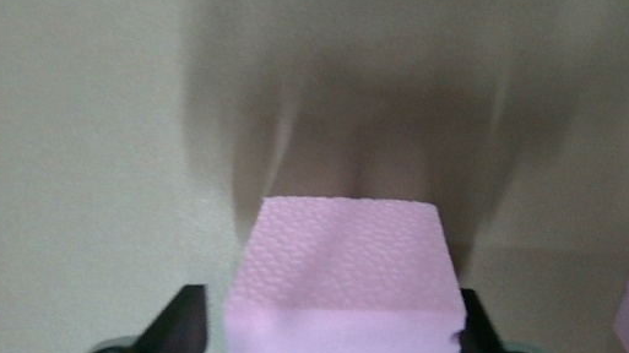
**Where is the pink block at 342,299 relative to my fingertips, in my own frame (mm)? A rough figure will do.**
right 6 mm, up 27 mm, back 46 mm

